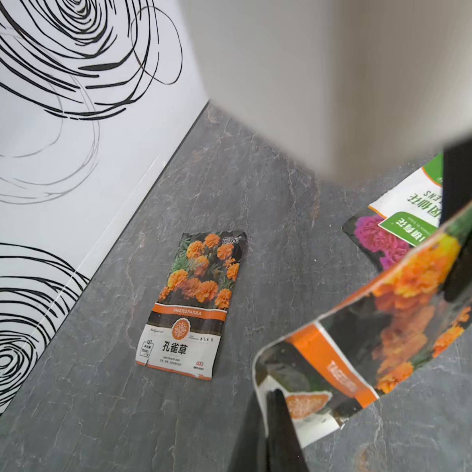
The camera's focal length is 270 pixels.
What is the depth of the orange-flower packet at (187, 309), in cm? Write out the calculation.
Real size ≈ 17.2 cm
Edge pixels: (171, 371), (209, 233)
Size in pixels = √((209 - 171)² + (371 - 233)²) = 143 px
Distance from the camera = focal length · real size / size in pixels = 270 · 17.2 / 143 = 32.5 cm
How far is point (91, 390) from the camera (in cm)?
33.0
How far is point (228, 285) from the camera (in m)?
0.328
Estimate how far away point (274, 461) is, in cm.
6.2
